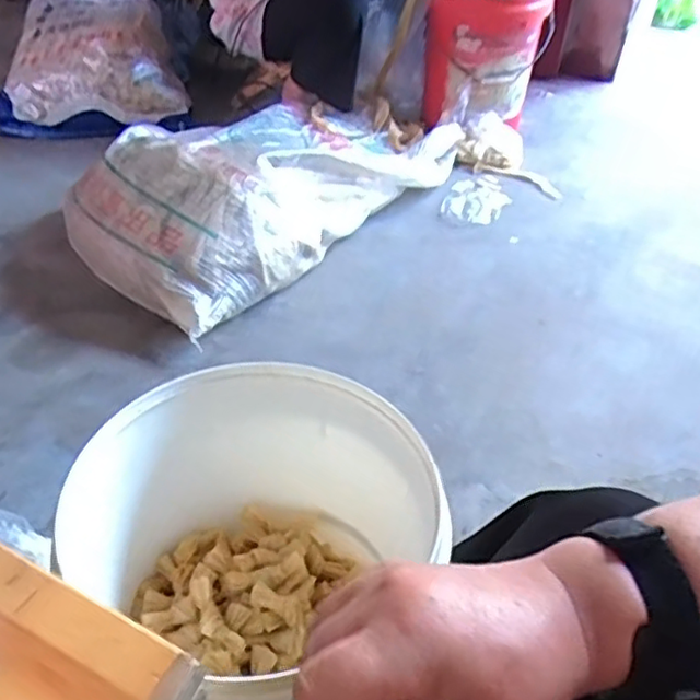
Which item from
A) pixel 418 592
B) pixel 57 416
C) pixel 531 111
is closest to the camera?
pixel 418 592

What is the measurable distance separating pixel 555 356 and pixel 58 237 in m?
0.997

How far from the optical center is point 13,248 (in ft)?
4.692

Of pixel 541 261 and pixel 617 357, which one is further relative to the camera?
pixel 541 261

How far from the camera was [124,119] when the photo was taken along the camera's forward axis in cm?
185.1

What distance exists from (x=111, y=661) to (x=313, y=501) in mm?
453

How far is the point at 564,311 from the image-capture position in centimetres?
134.4

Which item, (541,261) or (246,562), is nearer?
(246,562)

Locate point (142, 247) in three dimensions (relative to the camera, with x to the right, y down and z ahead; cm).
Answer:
(-35.8, -17.7, 121.1)

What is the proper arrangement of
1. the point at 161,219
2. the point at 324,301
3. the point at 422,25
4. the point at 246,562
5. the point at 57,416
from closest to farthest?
1. the point at 246,562
2. the point at 57,416
3. the point at 161,219
4. the point at 324,301
5. the point at 422,25

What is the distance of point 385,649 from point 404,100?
191.9cm

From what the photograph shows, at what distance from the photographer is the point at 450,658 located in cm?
24.4

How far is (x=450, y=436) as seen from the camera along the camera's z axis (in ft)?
3.549

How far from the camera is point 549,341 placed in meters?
1.255

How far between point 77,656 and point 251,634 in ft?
1.254

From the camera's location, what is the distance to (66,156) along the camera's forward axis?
1760mm

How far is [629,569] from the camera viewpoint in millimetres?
278

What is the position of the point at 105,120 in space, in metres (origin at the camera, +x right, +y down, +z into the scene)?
(-0.641, -0.601, 1.838)

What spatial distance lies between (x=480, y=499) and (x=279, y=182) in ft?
2.244

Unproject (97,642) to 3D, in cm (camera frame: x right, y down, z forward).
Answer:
(-11.5, 13.4, 32.1)

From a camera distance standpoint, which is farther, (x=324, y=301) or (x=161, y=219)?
(x=324, y=301)

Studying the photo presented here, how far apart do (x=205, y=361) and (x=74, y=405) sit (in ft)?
0.711

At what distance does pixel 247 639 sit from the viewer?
67.3cm
